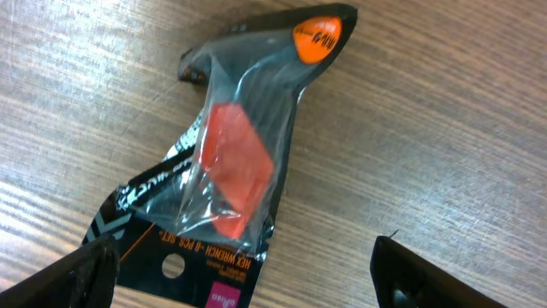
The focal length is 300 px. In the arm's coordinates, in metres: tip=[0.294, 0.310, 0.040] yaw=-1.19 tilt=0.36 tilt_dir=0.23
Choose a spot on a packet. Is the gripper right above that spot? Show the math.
Packet: pixel (193, 211)
Spot straight below the gripper: (241, 221)
Gap right in the image ≈ -0.019 m
Gap up in the image ≈ 0.004 m
Image right, in the arm's axes = (cos(yaw), sin(yaw)) = (cos(-1.19), sin(-1.19)) = (0.372, -0.928)
Image up, in the arm's axes = (-sin(yaw), cos(yaw)) = (0.928, 0.372)
Move = gap right × image right + gap up × image up = -0.019 × (0.372, -0.928) + 0.004 × (0.928, 0.372) = (-0.003, 0.019) m
Target = tip + move = (0.294, 0.310) + (-0.003, 0.019) = (0.291, 0.329) m
Distance to move = √((-0.003)² + 0.019²) = 0.019 m
Lined up (within 0.02 m)? 0.019 < 0.02, so yes
